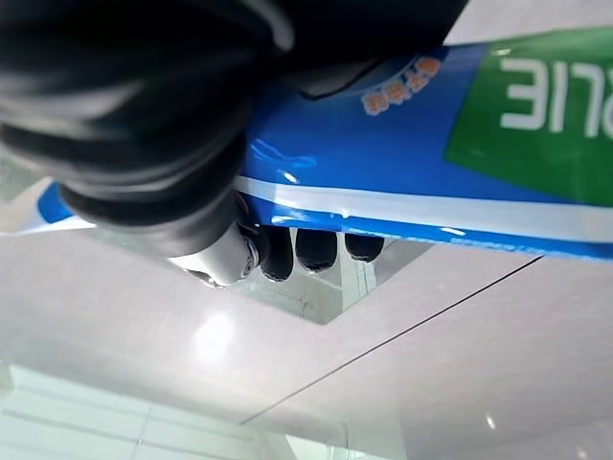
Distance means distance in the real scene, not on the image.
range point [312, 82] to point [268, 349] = 934 millimeters
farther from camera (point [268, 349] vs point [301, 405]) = point [301, 405]
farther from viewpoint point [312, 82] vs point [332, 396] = point [332, 396]
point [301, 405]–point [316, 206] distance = 1282 millimeters
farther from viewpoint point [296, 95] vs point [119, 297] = point [119, 297]
